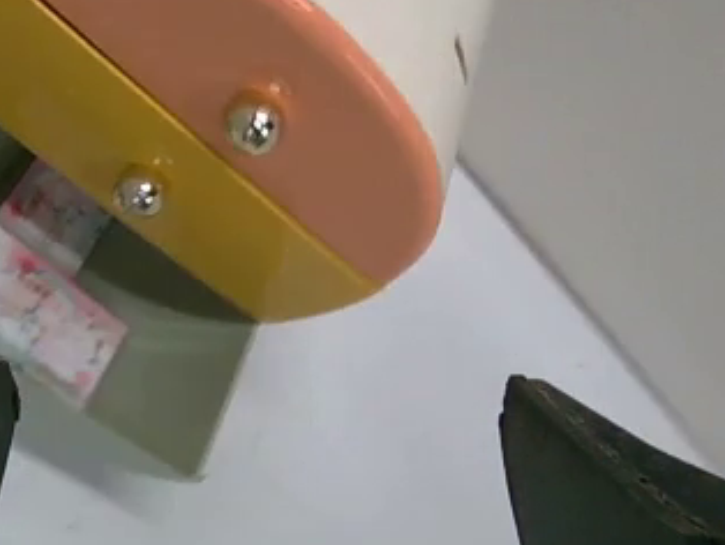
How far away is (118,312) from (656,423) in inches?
23.54

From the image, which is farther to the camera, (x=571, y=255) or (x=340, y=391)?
(x=571, y=255)

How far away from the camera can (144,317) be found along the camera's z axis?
465 millimetres

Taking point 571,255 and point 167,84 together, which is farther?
point 571,255

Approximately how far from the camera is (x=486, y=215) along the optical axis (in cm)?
78.2

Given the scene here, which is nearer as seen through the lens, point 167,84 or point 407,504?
point 167,84

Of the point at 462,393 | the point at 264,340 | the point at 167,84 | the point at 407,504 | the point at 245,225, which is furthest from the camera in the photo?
the point at 462,393

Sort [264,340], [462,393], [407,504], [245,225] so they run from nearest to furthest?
[245,225] < [264,340] < [407,504] < [462,393]

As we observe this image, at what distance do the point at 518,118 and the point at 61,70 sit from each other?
0.45m

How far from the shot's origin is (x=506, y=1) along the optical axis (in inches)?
25.18

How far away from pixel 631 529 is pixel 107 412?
0.37 meters

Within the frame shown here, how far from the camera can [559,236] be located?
0.80 metres

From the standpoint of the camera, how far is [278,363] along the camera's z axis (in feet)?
1.92

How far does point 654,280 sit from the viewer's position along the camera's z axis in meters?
0.81

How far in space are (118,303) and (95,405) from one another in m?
0.06

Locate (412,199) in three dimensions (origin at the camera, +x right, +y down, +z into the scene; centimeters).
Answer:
(1.9, -2.8, 35.6)

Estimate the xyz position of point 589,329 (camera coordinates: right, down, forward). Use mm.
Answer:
(210, 53, 863)

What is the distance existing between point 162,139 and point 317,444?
0.29m

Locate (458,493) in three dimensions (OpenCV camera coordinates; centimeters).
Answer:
(7.0, 16.4, 68.1)

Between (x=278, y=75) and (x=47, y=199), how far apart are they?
186mm

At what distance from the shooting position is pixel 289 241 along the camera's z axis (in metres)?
0.39

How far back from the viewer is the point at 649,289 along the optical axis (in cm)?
81.5

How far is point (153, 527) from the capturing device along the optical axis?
0.49 metres
